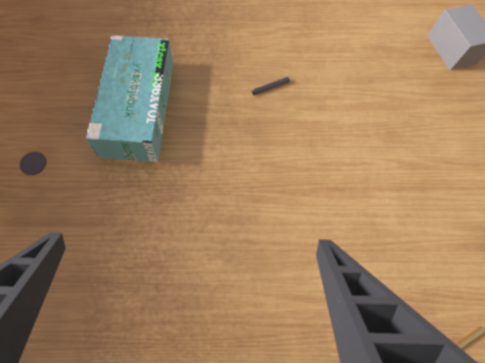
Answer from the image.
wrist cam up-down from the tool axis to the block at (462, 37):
up by 0.02 m
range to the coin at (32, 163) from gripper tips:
0.25 m
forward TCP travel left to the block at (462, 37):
0.27 m
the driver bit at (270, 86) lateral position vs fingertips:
right by 0.06 m
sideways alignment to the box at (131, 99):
left by 0.07 m
